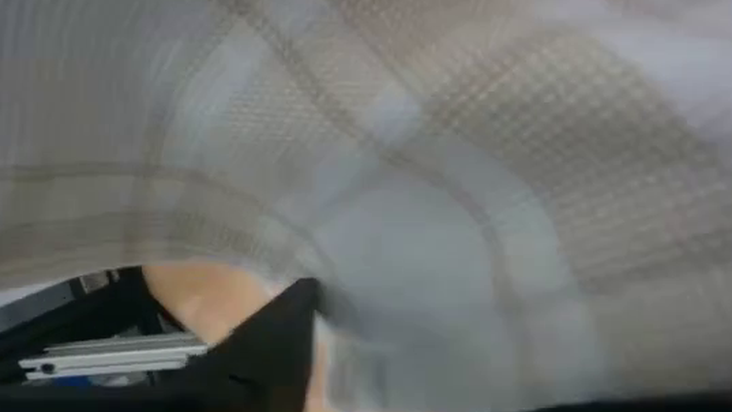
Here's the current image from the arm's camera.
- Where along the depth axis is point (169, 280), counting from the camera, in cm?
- Roughly 34.0cm from the viewpoint.
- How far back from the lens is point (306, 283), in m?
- The camera is 0.100m from point (306, 283).
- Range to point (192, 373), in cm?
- Around 5.9cm.
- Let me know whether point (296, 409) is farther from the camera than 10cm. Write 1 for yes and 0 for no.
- 0
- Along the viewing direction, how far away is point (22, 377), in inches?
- Depth: 13.0in.
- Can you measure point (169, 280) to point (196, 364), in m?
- It's about 0.310m.
